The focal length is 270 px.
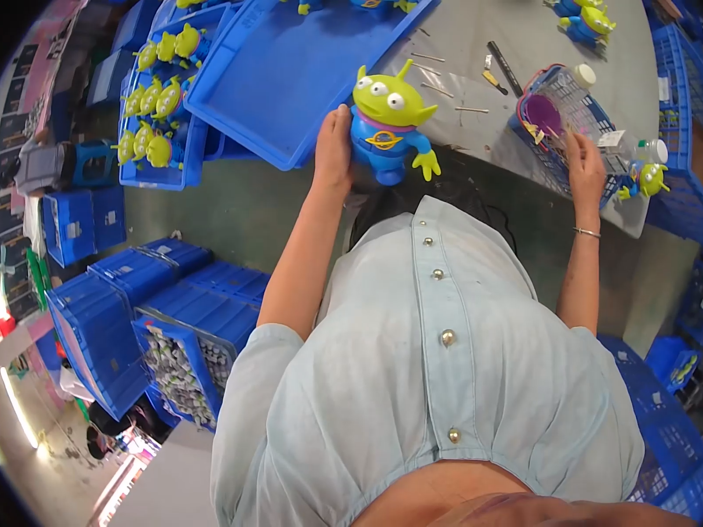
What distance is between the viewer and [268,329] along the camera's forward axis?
12.39 inches

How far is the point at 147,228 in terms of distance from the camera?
65.53 inches

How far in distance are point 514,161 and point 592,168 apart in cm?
21.0

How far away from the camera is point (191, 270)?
4.343ft

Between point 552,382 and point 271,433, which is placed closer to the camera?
point 552,382

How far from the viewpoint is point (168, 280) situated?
1.179 meters

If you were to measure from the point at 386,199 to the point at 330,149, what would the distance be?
0.393 feet

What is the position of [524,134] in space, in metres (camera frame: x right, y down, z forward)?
(0.355, -0.277, 0.436)

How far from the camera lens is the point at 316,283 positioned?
0.351 meters

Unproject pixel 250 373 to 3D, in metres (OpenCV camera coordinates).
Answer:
(-0.103, 0.108, 0.242)

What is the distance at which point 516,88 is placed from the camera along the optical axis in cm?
40.9

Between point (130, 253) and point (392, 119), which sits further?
point (130, 253)

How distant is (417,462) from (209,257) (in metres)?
1.601

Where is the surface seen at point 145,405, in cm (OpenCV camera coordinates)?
(-184.4, 120.0, 159.5)

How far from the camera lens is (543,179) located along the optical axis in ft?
1.492

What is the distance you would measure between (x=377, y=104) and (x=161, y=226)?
1954 mm

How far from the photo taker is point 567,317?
0.973 feet

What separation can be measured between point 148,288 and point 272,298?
1.149 metres

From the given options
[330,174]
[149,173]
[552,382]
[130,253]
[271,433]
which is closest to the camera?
[552,382]

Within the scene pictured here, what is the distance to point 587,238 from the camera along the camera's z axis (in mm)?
287

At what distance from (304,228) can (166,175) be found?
24.06 inches

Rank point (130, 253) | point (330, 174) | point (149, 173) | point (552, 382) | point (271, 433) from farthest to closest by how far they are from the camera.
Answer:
point (130, 253)
point (149, 173)
point (330, 174)
point (271, 433)
point (552, 382)

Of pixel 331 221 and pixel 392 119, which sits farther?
pixel 331 221
